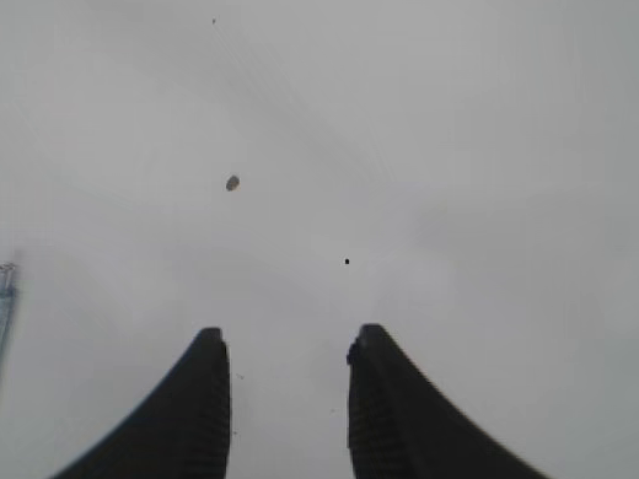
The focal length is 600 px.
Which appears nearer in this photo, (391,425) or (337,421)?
(391,425)

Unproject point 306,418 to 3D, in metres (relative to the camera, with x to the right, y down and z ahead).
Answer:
(-0.006, 0.085, 0.292)

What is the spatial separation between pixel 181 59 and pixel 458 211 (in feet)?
0.466

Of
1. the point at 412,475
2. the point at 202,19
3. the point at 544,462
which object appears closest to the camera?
the point at 412,475

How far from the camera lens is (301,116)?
26.6 cm

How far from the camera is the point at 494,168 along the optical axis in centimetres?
27.8

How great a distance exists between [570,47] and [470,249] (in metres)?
0.100

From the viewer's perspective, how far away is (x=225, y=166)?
10.53 inches

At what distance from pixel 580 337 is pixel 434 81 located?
0.140 meters

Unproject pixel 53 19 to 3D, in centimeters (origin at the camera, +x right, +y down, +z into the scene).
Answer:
(-11.3, -9.4, 25.0)

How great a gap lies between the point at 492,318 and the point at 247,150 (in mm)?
139

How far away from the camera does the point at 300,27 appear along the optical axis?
259 millimetres

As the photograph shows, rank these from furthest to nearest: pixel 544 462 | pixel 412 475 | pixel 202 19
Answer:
pixel 544 462 > pixel 202 19 > pixel 412 475

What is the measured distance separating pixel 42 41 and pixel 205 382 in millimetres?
216

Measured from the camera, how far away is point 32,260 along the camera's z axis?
0.267 m

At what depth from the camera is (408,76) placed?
267 mm

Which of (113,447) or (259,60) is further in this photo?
(259,60)

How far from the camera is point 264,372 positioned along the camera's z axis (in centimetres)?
28.6

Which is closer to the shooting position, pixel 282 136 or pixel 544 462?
pixel 282 136

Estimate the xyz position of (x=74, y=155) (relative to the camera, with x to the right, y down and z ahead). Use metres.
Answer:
(-0.108, -0.037, 0.261)

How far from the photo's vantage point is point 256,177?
26.9 cm

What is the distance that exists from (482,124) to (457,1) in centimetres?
5.4

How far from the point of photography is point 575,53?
27.1cm
